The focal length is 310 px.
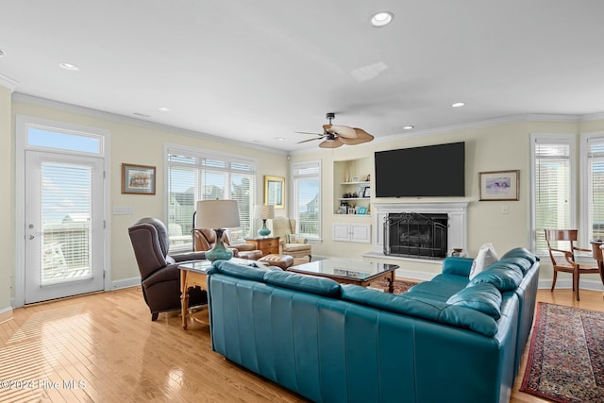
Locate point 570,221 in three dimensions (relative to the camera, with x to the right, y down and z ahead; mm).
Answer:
(4147, 306, 4816)

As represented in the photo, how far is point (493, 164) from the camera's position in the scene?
16.6ft

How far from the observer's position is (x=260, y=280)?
221 centimetres

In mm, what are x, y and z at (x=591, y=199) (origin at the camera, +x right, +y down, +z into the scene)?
(4407, -29, 4750)

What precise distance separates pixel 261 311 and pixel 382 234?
4.49m

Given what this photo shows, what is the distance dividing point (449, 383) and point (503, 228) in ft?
14.6

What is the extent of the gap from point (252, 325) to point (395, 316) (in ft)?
3.51

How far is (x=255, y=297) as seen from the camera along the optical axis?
2145 millimetres

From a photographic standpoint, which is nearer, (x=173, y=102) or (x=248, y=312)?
(x=248, y=312)

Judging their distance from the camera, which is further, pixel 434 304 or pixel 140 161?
pixel 140 161

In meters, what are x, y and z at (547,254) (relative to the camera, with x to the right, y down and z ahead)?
(3.80, 0.82, 4.82)

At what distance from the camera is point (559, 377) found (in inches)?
90.9

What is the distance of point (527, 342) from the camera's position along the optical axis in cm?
287

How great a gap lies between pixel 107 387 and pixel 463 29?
3.75m

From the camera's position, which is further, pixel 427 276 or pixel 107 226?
pixel 427 276

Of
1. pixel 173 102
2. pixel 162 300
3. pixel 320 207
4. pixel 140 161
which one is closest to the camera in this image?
pixel 162 300

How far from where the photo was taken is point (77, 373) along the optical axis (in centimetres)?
235

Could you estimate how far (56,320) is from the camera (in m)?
3.45

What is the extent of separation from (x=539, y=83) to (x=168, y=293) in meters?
4.81

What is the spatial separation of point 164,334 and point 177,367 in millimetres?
756

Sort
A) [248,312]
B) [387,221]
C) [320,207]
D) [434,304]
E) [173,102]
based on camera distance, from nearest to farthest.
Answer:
[434,304]
[248,312]
[173,102]
[387,221]
[320,207]

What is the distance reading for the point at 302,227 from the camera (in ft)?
25.1

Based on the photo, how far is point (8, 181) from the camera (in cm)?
357
